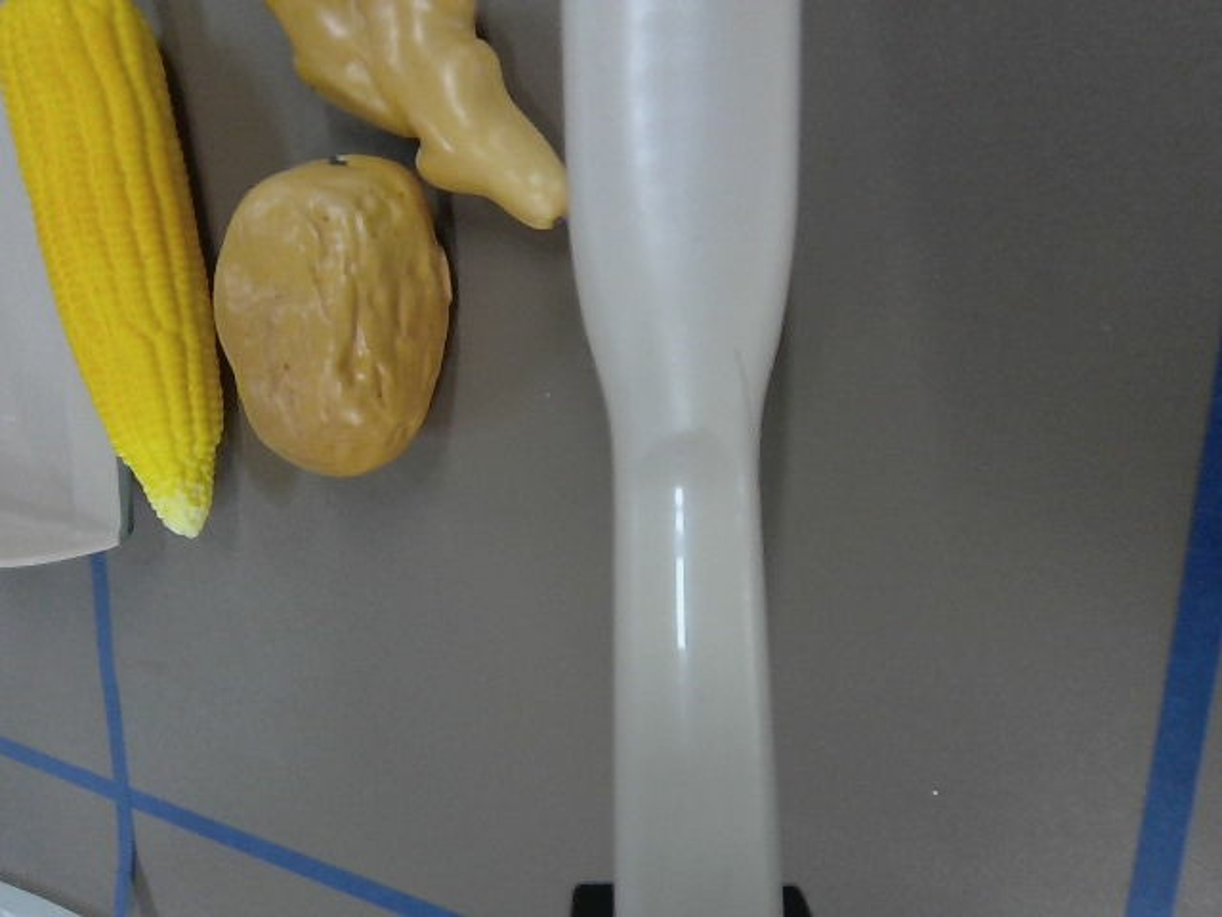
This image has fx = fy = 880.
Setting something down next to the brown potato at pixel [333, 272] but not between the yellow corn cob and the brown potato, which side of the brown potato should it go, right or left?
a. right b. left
a.
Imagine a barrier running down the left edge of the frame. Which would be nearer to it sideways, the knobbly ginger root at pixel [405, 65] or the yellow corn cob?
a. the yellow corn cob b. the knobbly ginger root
a.
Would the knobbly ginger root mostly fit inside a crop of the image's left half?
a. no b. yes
b.
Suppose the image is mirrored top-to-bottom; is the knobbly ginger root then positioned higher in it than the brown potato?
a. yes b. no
b.
